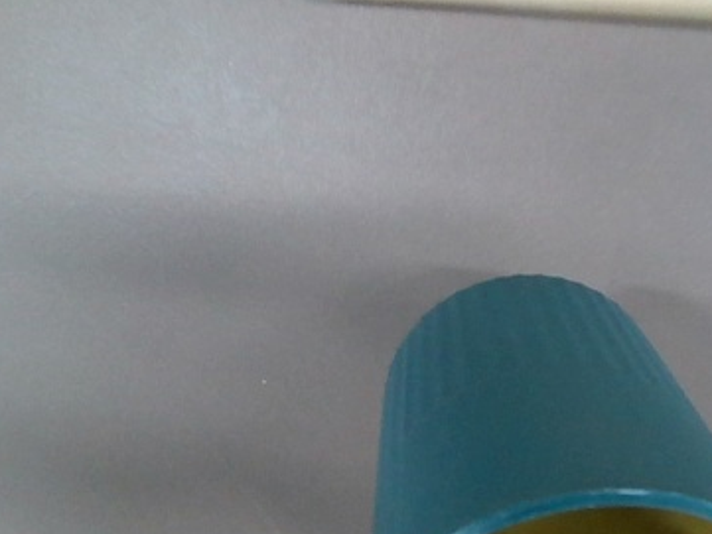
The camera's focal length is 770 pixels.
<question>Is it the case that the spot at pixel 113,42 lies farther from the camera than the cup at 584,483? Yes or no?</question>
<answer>Yes</answer>
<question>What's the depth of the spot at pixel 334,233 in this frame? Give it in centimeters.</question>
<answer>28.1</answer>
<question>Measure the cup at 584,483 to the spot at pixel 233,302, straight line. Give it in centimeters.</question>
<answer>20.2</answer>
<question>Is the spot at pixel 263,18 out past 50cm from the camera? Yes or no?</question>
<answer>No</answer>
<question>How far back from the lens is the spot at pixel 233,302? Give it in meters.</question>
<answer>0.300</answer>
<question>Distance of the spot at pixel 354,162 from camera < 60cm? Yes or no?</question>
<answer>Yes</answer>
